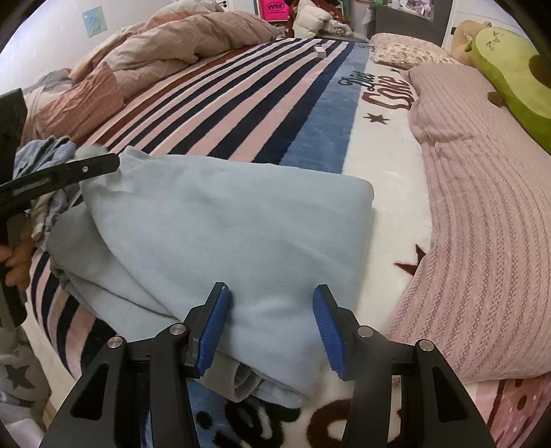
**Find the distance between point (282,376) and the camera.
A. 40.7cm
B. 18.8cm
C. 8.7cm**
C. 8.7cm

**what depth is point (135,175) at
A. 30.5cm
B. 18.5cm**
B. 18.5cm

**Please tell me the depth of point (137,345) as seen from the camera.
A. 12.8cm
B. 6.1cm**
B. 6.1cm

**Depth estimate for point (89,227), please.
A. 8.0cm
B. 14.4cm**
B. 14.4cm

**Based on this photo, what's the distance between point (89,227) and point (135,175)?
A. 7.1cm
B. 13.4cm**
A. 7.1cm

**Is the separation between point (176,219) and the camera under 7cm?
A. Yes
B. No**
B. No

